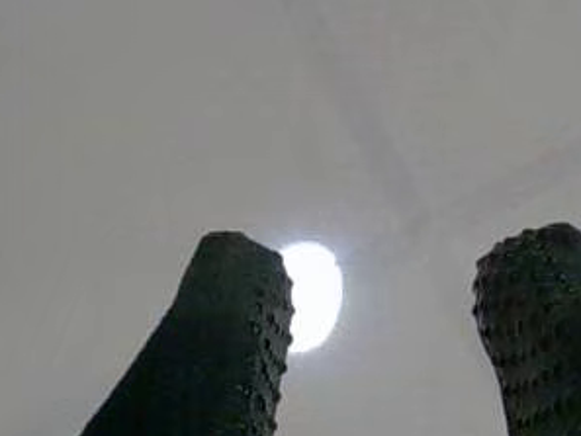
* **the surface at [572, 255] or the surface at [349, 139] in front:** The surface at [572, 255]
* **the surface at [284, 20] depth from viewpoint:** 0.693 m
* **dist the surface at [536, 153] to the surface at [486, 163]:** 0.048 m
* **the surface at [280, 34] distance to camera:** 0.690 m
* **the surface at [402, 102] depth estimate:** 0.678 m
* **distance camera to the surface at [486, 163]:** 0.670 m
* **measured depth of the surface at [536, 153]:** 0.674 m
